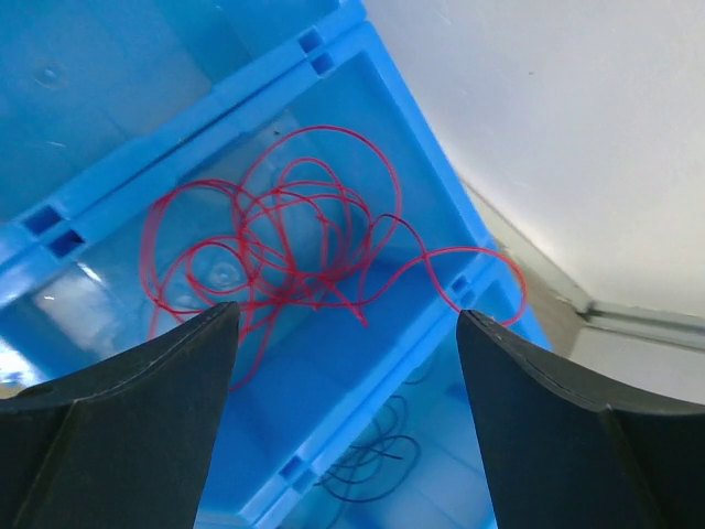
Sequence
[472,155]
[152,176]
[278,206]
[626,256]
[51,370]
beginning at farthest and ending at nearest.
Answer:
[626,256], [472,155], [278,206], [51,370], [152,176]

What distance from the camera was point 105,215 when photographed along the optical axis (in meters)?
0.16

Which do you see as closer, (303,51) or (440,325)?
(303,51)

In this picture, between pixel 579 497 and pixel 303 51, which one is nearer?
pixel 579 497

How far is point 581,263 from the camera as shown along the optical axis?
458mm

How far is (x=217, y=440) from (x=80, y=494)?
20.4 cm

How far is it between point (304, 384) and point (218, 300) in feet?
0.29

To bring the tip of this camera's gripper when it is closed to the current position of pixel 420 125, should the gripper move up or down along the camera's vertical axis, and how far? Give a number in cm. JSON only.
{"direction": "up", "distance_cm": 9.2}

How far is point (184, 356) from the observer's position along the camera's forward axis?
0.10m

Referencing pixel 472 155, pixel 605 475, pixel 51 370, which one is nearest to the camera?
pixel 605 475

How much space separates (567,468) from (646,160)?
0.902ft

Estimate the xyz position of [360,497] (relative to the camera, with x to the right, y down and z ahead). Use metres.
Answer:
(0.005, 0.189, 0.347)

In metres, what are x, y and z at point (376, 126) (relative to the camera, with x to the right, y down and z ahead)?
(0.013, -0.079, 0.247)

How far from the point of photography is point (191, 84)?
273mm

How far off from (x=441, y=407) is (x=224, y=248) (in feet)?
0.77

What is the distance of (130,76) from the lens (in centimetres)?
25.6

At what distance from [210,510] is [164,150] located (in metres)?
0.17

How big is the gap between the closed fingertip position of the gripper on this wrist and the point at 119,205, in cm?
9.8

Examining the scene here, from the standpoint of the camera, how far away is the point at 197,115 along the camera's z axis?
0.578ft

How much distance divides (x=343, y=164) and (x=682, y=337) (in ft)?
1.34

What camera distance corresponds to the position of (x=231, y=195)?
0.955ft

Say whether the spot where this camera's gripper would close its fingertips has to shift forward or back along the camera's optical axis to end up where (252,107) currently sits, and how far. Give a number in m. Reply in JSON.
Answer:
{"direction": "forward", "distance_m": 0.038}

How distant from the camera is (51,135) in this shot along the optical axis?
0.24 metres

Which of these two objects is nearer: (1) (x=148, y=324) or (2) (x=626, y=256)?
(1) (x=148, y=324)

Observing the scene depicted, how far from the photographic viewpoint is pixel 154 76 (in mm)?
262

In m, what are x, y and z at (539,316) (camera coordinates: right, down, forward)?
(0.198, 0.057, 0.461)

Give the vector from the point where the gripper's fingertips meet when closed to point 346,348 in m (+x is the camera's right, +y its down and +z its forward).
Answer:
(-0.002, 0.033, 0.109)
